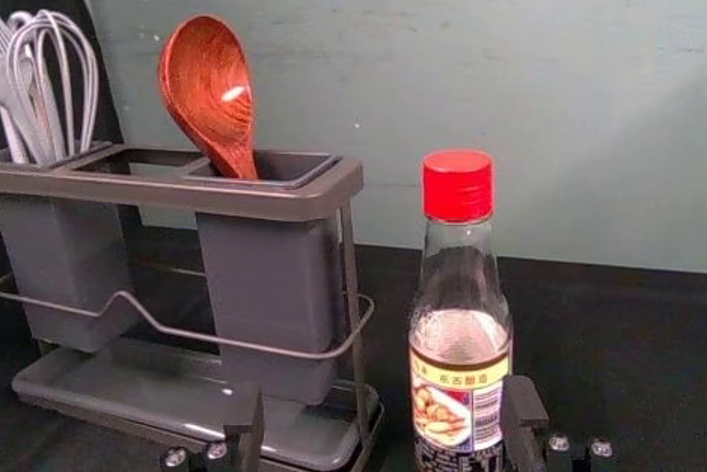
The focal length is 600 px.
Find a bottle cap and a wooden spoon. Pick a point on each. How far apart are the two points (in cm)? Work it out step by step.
Bottle cap: at (457, 177), depth ≈ 23.2 cm
Wooden spoon: at (202, 71), depth ≈ 29.7 cm
Offset across the image ≈ 12.6 cm
Depth offset = 29.7 − 23.2 = 6.5 cm
Total distance = √(offset across the image² + depth offset²) = √(12.6² + 6.5²) = 14.2 cm
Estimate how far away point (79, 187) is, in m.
0.299
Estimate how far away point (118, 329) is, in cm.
37.2
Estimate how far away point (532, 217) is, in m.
0.819
